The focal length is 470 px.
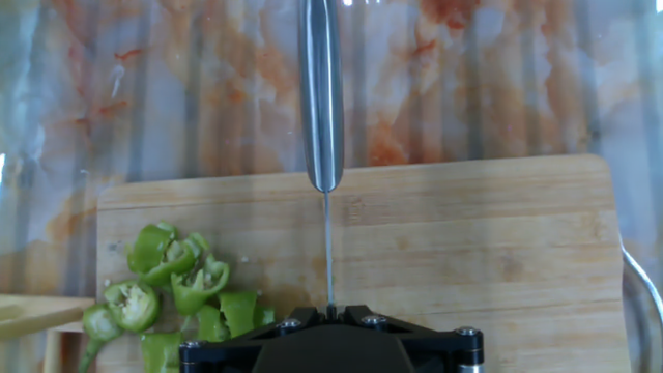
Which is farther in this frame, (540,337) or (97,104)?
(97,104)

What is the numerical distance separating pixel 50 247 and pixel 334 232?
20.3cm

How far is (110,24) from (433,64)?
24.4cm

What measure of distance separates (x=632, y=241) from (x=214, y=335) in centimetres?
27.5

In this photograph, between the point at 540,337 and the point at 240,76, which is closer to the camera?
the point at 540,337

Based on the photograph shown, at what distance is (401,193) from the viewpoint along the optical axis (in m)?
0.31

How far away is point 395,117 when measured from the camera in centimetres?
33.3

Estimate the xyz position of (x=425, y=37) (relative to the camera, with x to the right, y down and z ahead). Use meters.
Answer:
(0.065, -0.113, 0.340)

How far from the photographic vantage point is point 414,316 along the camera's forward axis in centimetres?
29.5

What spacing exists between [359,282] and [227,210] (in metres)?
0.10

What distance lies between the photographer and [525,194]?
0.30 meters

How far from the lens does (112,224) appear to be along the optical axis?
1.030 ft

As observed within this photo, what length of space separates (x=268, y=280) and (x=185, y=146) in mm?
116

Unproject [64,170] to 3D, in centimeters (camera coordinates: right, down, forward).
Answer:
(-19.6, -1.7, 34.0)

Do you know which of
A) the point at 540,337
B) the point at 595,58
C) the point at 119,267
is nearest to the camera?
the point at 540,337

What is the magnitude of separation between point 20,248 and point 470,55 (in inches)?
13.75

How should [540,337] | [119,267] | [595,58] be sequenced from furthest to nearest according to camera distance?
[595,58] → [119,267] → [540,337]

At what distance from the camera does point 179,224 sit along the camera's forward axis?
312 millimetres

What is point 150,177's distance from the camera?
335 mm

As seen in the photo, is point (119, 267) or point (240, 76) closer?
point (119, 267)

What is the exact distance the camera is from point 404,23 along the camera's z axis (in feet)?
1.12

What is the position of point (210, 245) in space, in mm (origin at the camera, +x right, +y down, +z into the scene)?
(-82, 34, 309)

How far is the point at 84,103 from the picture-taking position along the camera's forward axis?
347 millimetres
